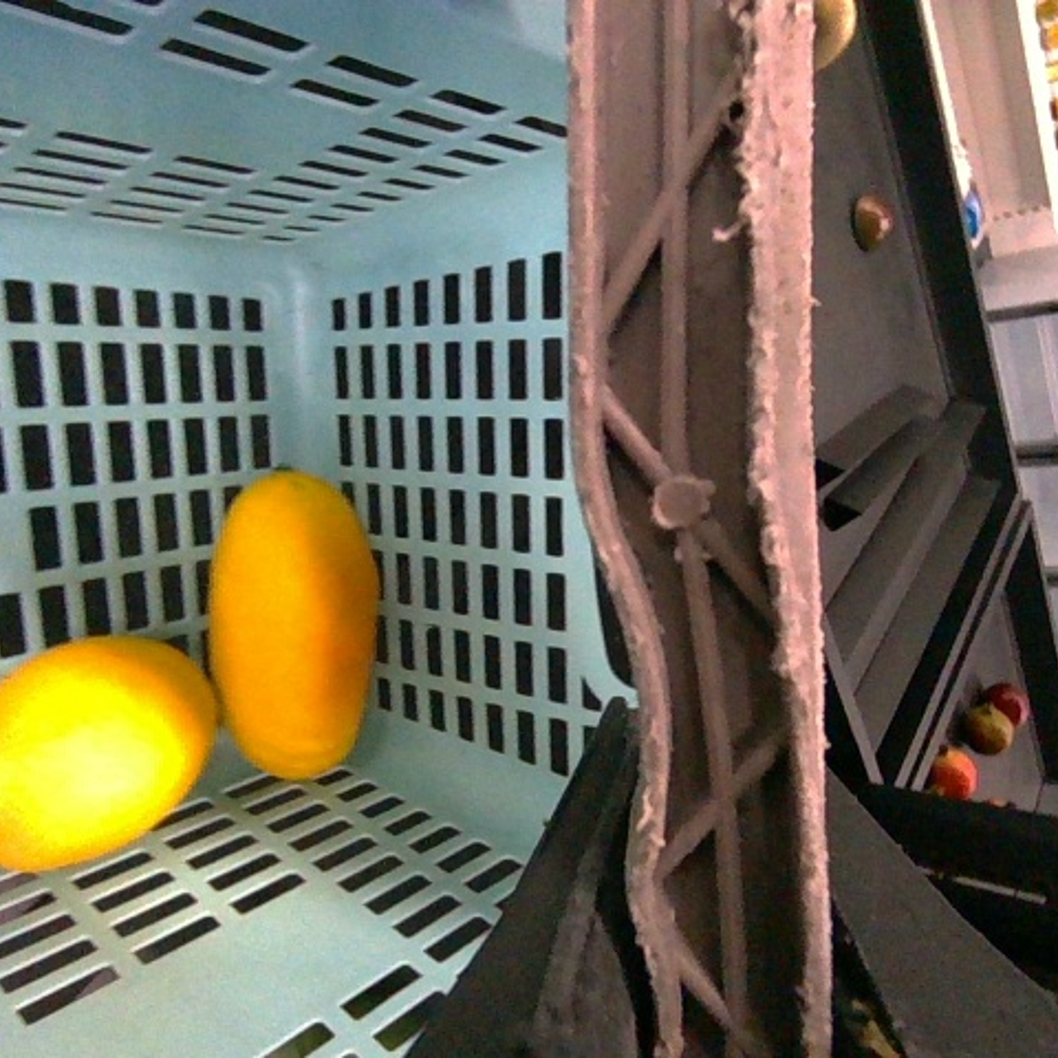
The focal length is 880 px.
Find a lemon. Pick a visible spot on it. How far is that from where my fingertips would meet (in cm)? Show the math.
Where the fingertips would meet: at (680, 725), depth ≈ 10.2 cm
Lemon: at (78, 752), depth ≈ 26.6 cm
Ahead = object depth − fingertip depth = 26.6 − 10.2 = 16.4 cm
Right of the fingertips ≈ -16.9 cm
Down from the fingertips ≈ 4.3 cm
Total distance = √(ahead² + right² + down²) = √(16.4² + (-16.9)² + 4.3²) = 23.9 cm
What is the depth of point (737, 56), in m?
0.066
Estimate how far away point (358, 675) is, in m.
0.342
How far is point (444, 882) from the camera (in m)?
0.281
